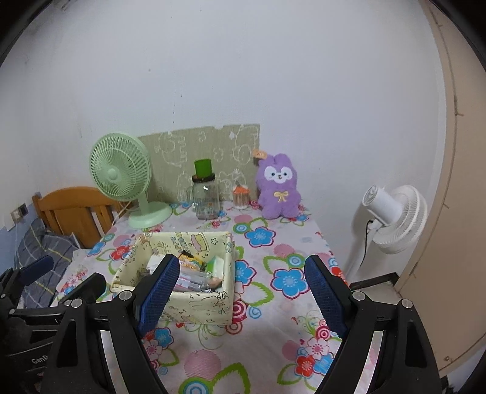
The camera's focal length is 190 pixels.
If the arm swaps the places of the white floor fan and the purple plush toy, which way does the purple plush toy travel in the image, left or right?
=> right
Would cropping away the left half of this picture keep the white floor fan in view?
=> yes
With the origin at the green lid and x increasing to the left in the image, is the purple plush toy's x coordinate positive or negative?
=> negative
